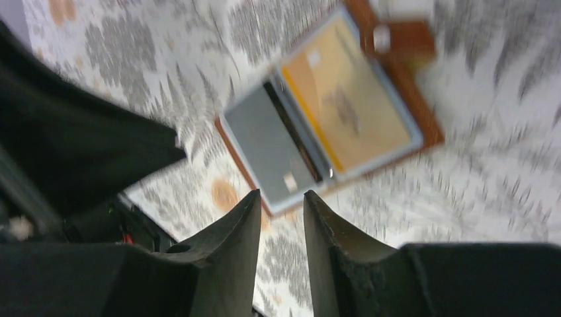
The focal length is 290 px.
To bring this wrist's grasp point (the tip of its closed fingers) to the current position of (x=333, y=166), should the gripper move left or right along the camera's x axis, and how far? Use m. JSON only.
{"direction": "right", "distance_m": 0.035}

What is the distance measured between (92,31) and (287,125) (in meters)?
0.311

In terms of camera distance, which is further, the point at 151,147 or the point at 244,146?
the point at 244,146

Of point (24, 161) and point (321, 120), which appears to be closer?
point (24, 161)

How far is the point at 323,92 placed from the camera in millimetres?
186

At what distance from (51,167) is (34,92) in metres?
0.041

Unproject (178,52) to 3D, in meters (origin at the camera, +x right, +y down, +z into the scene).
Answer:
(-0.100, -0.105, 0.272)

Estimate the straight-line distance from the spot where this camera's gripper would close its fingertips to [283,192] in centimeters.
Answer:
7.6

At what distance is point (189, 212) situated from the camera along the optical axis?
33.9 cm

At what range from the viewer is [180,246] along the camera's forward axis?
77 mm

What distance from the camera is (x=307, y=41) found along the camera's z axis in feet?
0.610

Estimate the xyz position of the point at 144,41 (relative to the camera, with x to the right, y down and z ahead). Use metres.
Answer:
(-0.145, -0.126, 0.297)

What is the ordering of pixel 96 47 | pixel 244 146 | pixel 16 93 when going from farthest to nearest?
pixel 96 47 > pixel 244 146 > pixel 16 93

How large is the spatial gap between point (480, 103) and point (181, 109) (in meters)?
0.254

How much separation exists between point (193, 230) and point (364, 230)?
22.0 centimetres

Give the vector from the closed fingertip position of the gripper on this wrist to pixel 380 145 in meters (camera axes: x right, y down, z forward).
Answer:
(0.060, -0.028, 0.026)

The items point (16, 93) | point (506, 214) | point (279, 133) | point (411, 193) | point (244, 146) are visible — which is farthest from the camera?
point (244, 146)

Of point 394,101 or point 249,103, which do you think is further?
point 249,103

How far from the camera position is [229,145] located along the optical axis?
0.864 ft

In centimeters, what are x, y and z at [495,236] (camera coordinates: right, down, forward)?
(12.2, 4.3, 16.3)

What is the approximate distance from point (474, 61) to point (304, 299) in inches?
9.18

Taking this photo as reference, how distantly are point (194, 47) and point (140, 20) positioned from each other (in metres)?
0.086

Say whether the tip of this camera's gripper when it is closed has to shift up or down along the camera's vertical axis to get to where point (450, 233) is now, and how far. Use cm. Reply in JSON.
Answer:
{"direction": "down", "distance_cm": 2.6}

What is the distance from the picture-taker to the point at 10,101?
127mm

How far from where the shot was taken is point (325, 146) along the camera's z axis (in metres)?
0.195

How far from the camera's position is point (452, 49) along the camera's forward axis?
14.9 cm

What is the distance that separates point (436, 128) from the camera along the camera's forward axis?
0.518 ft
